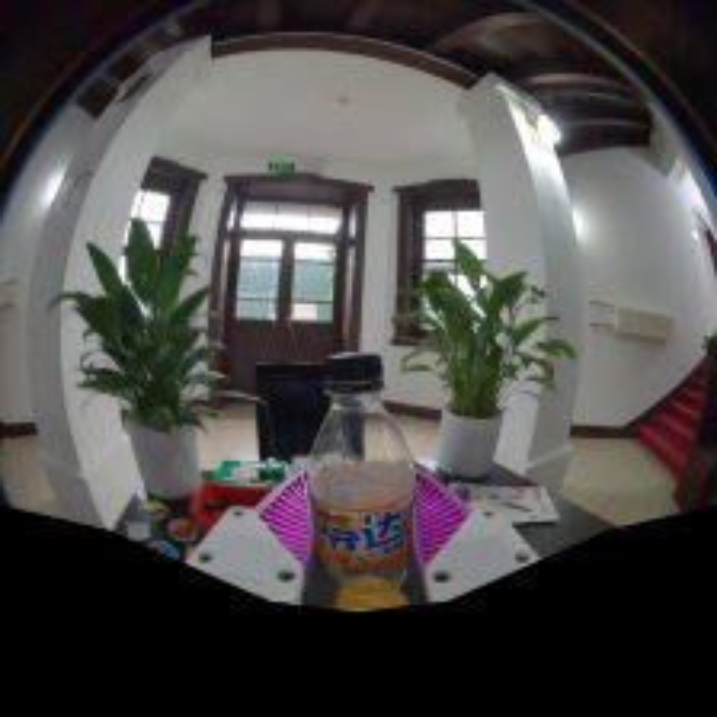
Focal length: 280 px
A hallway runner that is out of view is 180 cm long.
Q1. What is the distance between the camera and the dark chair located at (305, 398)?
A1. Along the camera's viewing axis, the dark chair located at (305, 398) is 1061 millimetres out.

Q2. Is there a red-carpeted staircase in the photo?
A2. Yes, on the right.

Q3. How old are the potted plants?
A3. The photo can't show how old the potted plants are.

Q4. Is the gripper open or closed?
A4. It looks open.

Q5. What's the z-distance of the spot at pixel (347, 132) from the camera?
A5. The spot at pixel (347, 132) sits 2599 millimetres from the camera.

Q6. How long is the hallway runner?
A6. 180 cm

Q7. Let me know the depth of the spot at pixel (241, 379).
A7. From the viewpoint of this photo, the spot at pixel (241, 379) is 3878 millimetres away.

